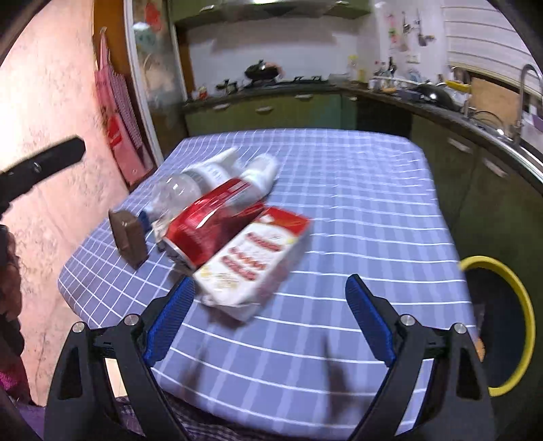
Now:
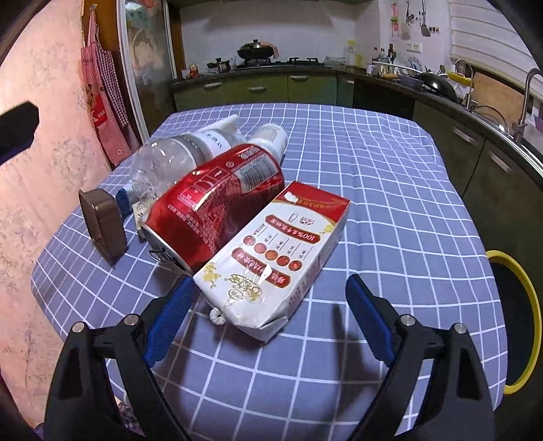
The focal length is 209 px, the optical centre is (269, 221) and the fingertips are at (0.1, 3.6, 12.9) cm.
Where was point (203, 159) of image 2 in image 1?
[205, 190]
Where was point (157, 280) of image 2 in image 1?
[171, 279]
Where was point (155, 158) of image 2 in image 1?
[170, 190]
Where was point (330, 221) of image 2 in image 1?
[294, 235]
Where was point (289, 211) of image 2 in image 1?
[264, 229]
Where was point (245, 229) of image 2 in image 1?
[230, 243]
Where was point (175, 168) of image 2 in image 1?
[185, 197]
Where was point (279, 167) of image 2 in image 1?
[263, 195]
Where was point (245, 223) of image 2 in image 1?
[234, 238]
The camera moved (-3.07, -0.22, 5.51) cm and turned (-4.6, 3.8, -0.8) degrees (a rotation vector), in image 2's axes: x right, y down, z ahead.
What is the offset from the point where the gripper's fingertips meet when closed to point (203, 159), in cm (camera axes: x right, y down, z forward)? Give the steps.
Same point in image 1: (205, 190)
Lens distortion: too large to triangulate
Depth ≈ 16.7 cm
Right of the camera ≈ -5.6 cm
Down from the camera ≈ -5.4 cm
From the fingertips = (right, down, depth) − fingertips = (-5.6, -5.4, 16.7) − (0.1, 3.6, 12.9) = (-5.7, -9.0, 3.8) cm
Would the fingertips close on that exact spot? no
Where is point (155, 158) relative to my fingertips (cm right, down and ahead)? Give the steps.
Same point in image 1: (170, 190)
Lens distortion: too large to triangulate
Depth ≈ 14.4 cm
Right of the camera ≈ -9.1 cm
Down from the camera ≈ -5.1 cm
From the fingertips = (right, down, depth) − fingertips = (-9.1, -5.1, 14.4) − (0.1, 3.6, 12.9) = (-9.2, -8.7, 1.5) cm
Would the fingertips close on that exact spot? no
